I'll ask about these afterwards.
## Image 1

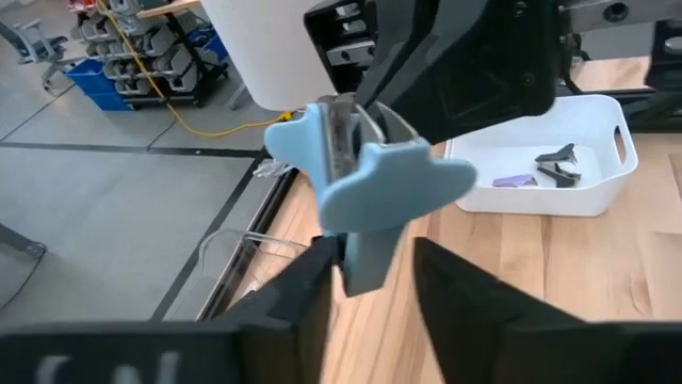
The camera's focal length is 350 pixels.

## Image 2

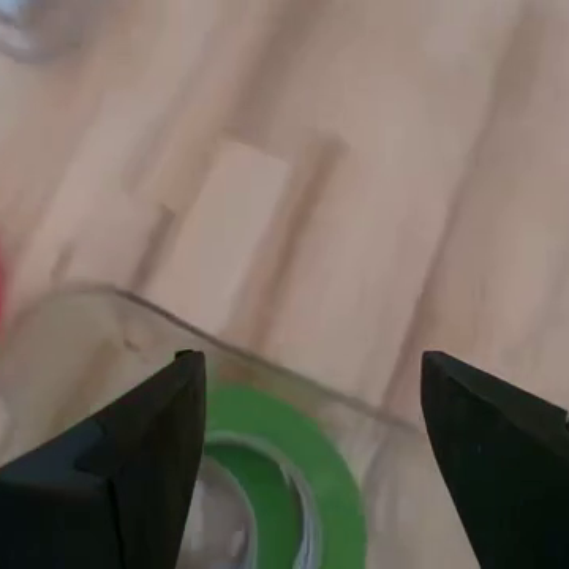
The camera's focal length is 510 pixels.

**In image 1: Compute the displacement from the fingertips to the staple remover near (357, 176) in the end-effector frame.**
0.7 cm left, 3.3 cm up, 2.4 cm back.

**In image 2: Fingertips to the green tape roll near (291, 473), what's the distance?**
Around 11.6 cm.

